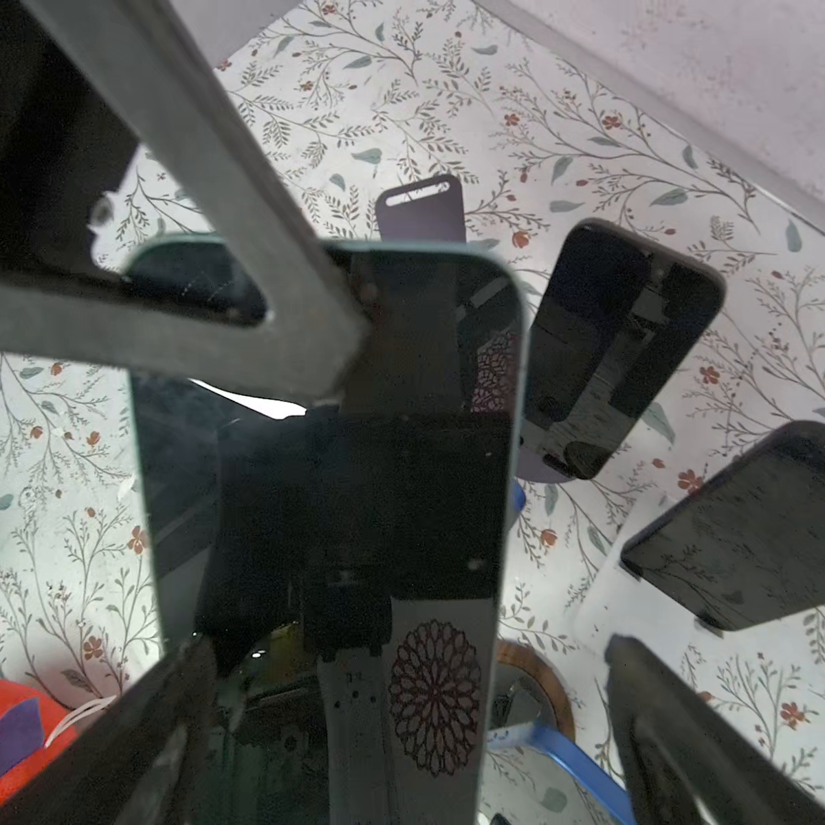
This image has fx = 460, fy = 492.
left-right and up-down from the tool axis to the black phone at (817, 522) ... Right: 17 centimetres; down: 4 centimetres
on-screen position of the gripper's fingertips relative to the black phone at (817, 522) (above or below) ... Below
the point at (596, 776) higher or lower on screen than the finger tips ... Lower
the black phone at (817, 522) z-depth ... 19 centimetres
